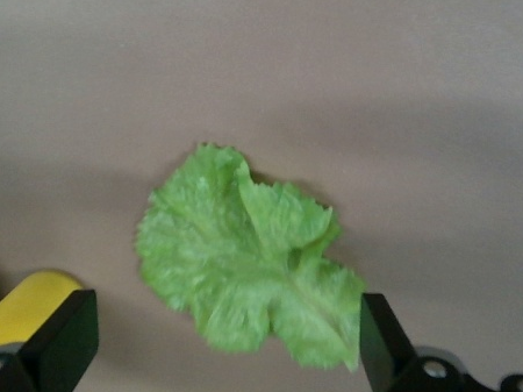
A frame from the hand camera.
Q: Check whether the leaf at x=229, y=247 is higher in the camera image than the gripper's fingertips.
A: Yes.
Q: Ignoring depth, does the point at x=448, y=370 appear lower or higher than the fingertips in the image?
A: The point at x=448, y=370 is lower in the image.
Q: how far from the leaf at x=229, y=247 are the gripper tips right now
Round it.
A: Around 4 inches to the leaf at x=229, y=247.
